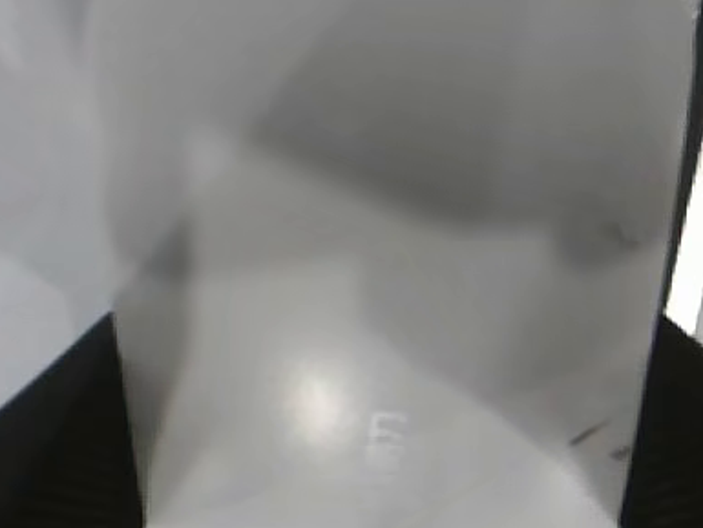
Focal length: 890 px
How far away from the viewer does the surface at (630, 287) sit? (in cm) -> 10.1 cm
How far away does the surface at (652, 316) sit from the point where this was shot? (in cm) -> 10.2 cm
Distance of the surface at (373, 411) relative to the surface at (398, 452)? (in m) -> 0.006 m
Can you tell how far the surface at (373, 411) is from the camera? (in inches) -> 4.2 in
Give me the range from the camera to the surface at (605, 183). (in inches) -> 3.8 in
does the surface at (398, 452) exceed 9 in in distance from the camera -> nope
